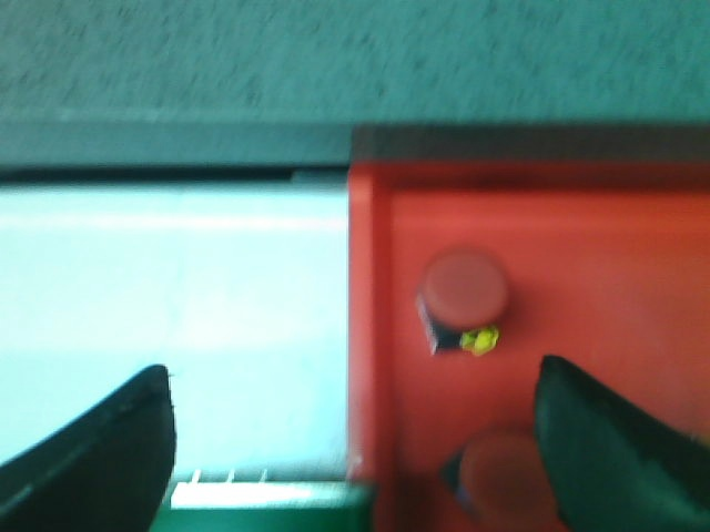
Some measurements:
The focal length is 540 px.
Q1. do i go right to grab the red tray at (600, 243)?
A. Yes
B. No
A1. A

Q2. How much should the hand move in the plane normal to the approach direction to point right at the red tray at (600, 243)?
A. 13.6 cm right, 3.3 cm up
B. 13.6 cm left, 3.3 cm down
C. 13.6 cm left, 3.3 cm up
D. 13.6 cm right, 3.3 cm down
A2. D

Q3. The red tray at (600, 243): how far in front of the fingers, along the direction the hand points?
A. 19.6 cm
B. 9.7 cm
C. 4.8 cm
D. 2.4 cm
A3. A

